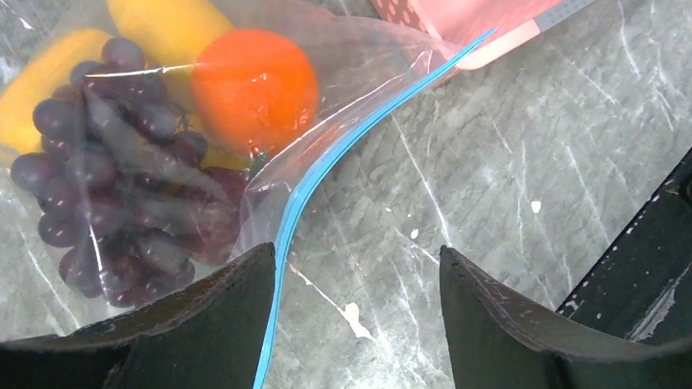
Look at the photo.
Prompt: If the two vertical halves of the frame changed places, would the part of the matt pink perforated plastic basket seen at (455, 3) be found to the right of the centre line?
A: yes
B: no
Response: B

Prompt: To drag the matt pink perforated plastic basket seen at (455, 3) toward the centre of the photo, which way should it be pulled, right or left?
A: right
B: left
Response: B

